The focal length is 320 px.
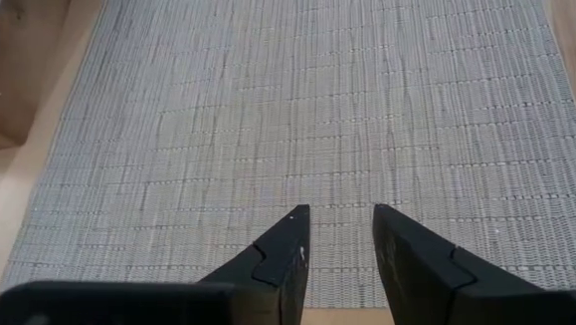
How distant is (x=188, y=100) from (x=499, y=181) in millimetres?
213

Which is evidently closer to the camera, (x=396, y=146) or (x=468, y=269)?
(x=468, y=269)

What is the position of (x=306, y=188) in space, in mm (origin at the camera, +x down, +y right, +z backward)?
(16, 12, -194)

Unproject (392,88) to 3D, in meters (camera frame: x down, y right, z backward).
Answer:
(-0.048, 0.068, -0.207)

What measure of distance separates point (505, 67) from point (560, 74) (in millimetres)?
30

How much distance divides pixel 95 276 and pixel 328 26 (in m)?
0.234

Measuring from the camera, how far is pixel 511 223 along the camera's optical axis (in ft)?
0.523

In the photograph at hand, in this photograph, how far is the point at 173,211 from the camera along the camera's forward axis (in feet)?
0.690

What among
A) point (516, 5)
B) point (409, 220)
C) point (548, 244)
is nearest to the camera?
point (409, 220)

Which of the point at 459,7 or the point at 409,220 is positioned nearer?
the point at 409,220

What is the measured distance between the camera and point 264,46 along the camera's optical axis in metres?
0.249

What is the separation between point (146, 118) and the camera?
0.815 feet

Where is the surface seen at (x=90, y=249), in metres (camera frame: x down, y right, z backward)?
(0.057, -0.129, -0.214)

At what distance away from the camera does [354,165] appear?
0.193 metres

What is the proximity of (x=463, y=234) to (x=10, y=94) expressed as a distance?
333 millimetres

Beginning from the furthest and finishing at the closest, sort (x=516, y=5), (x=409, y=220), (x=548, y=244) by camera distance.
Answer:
(x=516, y=5) → (x=548, y=244) → (x=409, y=220)

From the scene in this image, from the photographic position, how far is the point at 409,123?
0.195 metres

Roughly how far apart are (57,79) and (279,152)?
22.1cm

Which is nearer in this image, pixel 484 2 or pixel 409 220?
pixel 409 220

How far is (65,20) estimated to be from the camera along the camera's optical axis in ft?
0.961

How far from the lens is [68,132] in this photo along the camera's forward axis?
26.2 centimetres

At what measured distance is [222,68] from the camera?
25.0 cm

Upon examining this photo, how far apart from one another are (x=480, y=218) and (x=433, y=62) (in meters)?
0.105
